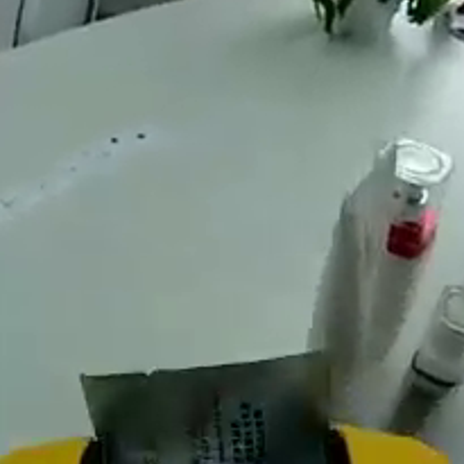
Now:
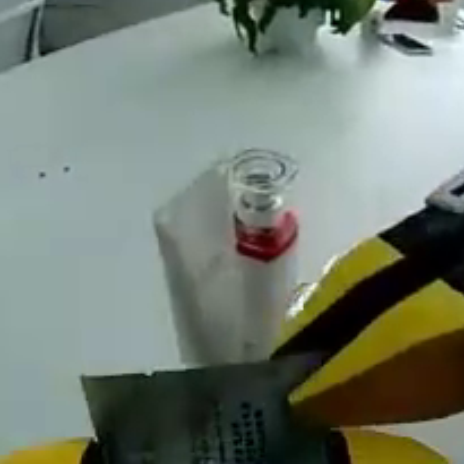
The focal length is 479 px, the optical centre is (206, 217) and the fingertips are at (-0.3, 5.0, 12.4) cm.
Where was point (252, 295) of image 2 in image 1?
[385, 294]
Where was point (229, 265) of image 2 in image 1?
[378, 262]
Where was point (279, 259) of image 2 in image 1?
[421, 256]
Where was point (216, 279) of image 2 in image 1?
[368, 275]
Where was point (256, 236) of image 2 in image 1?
[400, 230]
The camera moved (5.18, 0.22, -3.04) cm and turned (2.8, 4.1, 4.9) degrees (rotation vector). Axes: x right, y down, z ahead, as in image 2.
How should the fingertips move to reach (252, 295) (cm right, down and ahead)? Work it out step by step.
In image 1: (385, 294)
Lens distortion: too large to triangulate
Estimated depth ≈ 27.9 cm
Right of the camera = (x − centre x) × depth / focal length = (252 − 206) × 27.9 / 479 = 2.7 cm
Down from the camera = (y − centre y) × depth / focal length = (295 − 217) × 27.9 / 479 = 4.5 cm
From the fingertips = (right, down, depth) − fingertips = (2.7, 4.5, 27.9) − (-0.3, 5.0, 12.4) = (3.0, -0.5, 15.5) cm
Would the fingertips close on that exact spot? no
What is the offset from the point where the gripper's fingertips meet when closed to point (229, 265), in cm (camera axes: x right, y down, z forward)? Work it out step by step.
In image 1: (378, 262)
Lens distortion: small
Corrected for the turn = (378, 262) rotated by (-2.8, -4.1, -4.9) degrees = (345, 271)
Disparity in x = 345 − 229 = 116 px
Pixels from centre = 345 − 206 = 139 px
Depth = (focal length × move right − pixels from centre × move ahead) / disparity = (479 × 5.18 − 139 × (-3.04)) / 116 = (2481.22 − (-422.56)) / 116 = 2903.78 / 116 = 25.0 cm
Right of the camera = (x − centre x) × depth / focal length = (229 − 206) × 25.0 / 479 = 1.2 cm
Down from the camera = (y − centre y) × depth / focal length = (265 − 217) × 25.0 / 479 = 2.5 cm
From the fingertips = (right, down, depth) − fingertips = (1.2, 2.5, 25.0) − (-0.3, 5.0, 12.4) = (1.5, -2.5, 12.6) cm
Would the fingertips close on that exact spot? no
